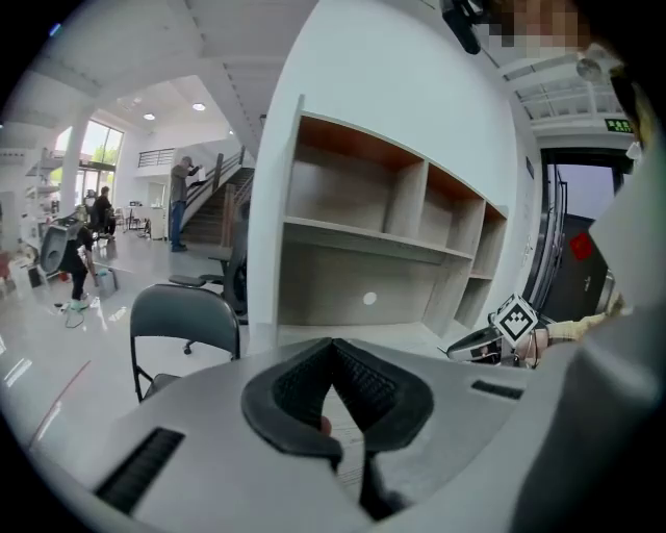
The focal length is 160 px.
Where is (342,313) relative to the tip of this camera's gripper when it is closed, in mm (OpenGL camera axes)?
(24, -115, -413)

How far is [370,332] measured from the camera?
0.520 metres

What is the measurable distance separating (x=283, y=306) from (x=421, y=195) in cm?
49.5

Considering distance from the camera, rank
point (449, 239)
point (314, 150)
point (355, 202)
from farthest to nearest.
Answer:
point (449, 239) → point (355, 202) → point (314, 150)

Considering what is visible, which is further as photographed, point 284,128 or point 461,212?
point 461,212

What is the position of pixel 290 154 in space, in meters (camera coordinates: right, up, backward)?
(-0.079, 0.205, -0.252)

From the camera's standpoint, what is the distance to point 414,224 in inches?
14.31

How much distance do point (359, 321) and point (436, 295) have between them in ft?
1.177

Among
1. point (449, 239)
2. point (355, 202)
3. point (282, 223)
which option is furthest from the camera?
point (449, 239)

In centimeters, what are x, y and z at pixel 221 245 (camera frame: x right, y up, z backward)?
(-245.6, 43.1, -300.6)

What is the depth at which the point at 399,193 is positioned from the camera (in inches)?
16.05

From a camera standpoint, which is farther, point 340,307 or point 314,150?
point 340,307

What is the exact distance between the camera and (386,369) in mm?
65

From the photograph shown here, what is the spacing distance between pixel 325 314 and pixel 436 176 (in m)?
0.576

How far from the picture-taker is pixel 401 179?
0.399 metres

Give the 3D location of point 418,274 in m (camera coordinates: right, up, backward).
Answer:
(0.329, -0.037, -0.562)

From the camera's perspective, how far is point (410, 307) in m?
0.602

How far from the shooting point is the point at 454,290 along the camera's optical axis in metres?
0.526

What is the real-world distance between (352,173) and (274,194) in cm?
22.4

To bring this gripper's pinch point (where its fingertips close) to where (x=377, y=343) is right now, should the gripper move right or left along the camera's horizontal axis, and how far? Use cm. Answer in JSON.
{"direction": "right", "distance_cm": 13.3}

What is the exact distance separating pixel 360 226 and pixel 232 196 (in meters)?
3.459

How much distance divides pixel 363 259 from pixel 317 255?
0.145 metres

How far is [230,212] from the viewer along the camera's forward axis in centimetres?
288.5

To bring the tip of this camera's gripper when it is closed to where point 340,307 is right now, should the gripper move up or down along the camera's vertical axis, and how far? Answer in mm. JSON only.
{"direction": "down", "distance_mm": 90}

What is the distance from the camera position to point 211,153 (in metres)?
3.047

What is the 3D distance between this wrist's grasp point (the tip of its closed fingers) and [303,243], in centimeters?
34.2

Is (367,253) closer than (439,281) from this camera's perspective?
Yes
